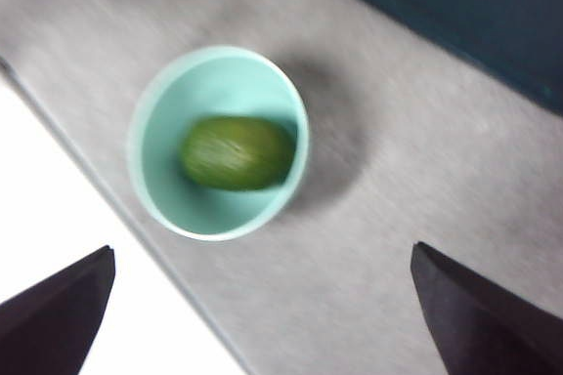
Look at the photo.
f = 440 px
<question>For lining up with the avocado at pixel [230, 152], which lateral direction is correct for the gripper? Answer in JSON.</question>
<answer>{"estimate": "left"}</answer>
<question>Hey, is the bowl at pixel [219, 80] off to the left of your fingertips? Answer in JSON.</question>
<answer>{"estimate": true}</answer>
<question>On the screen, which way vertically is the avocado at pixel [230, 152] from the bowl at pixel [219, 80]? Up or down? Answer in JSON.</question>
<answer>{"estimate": "down"}</answer>
